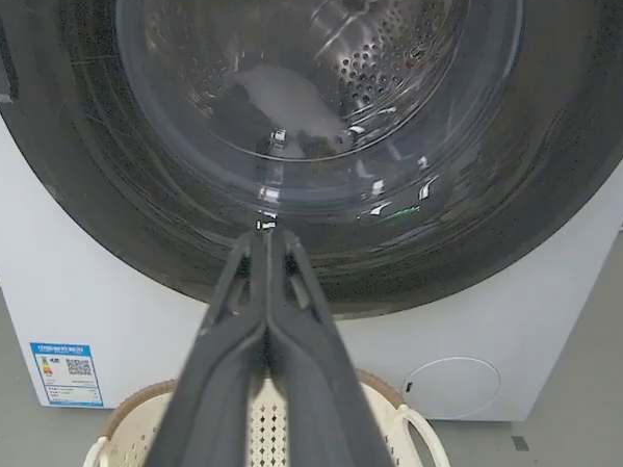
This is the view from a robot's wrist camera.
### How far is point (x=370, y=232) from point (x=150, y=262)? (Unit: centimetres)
I get 20.1 cm.

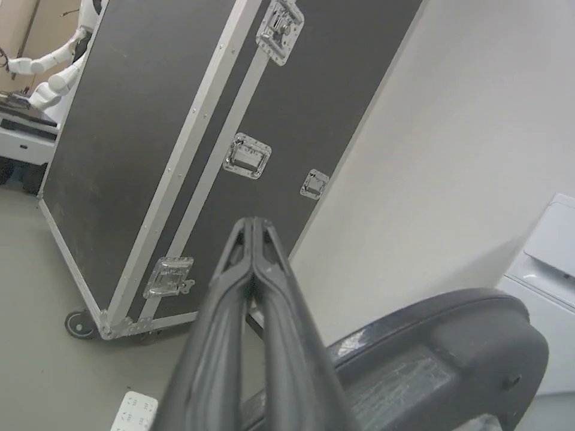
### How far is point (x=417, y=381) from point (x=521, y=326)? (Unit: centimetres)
I get 9.9 cm.

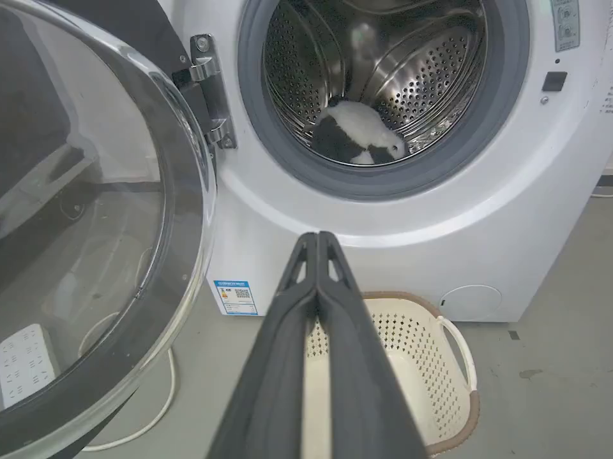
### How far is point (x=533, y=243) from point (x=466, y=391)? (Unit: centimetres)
I get 25.1 cm.

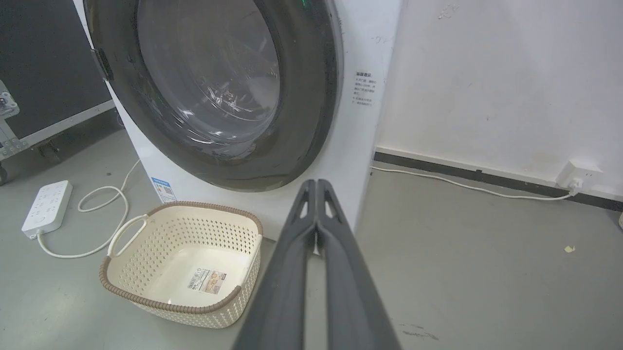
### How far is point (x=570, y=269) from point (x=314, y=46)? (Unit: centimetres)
I get 91.1 cm.

